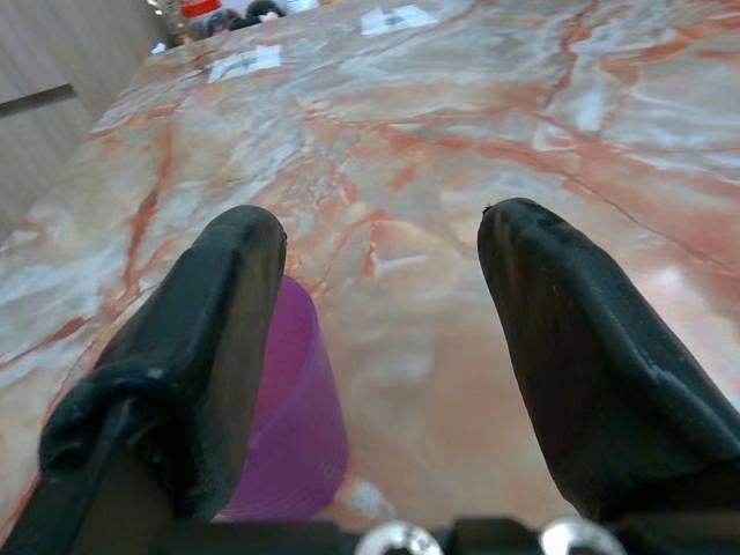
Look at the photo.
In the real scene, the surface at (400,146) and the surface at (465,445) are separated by 25.5 centimetres, point to point.
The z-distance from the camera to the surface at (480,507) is 16.6 centimetres.
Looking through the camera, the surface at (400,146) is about 37.4 centimetres away.
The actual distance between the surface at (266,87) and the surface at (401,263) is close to 38.2 centimetres.
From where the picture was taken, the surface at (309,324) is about 14.5 centimetres away.
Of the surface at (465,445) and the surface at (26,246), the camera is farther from the surface at (26,246).
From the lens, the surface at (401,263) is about 27.2 centimetres away.
